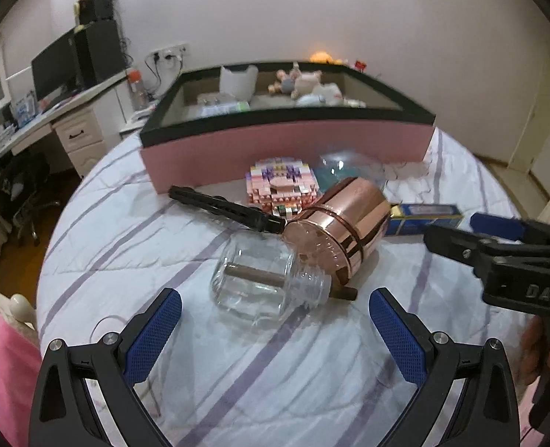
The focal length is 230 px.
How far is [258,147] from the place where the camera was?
168 millimetres

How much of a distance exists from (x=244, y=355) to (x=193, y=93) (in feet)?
1.187

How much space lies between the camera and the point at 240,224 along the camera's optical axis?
5.44 inches

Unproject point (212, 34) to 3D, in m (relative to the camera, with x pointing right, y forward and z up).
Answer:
(-0.350, 0.914, 1.057)

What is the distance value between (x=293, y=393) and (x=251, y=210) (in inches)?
4.01

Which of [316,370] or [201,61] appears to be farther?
[201,61]

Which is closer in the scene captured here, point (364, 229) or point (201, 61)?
point (364, 229)

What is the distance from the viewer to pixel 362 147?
187 millimetres

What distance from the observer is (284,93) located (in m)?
0.325

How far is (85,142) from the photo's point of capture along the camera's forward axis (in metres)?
0.774

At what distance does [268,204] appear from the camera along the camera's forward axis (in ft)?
0.480

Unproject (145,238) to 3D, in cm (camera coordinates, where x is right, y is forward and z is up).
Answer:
(-9.2, 14.3, -1.1)

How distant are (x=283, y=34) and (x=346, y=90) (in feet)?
3.438

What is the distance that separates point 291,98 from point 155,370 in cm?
35.8

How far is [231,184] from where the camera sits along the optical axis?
18.2 centimetres

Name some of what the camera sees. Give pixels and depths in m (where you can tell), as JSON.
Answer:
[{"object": "clear dome", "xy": [341, 166]}, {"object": "rose-gold metal canister", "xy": [338, 232], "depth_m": 0.101}, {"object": "pink block model", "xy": [279, 188], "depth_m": 0.148}, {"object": "black clip", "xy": [223, 207], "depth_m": 0.143}, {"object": "striped bedsheet", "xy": [242, 369], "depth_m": 0.093}, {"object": "clear glass jar", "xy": [257, 288]}]

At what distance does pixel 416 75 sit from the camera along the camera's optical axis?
3.646ft

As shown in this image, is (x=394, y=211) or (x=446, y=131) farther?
(x=446, y=131)
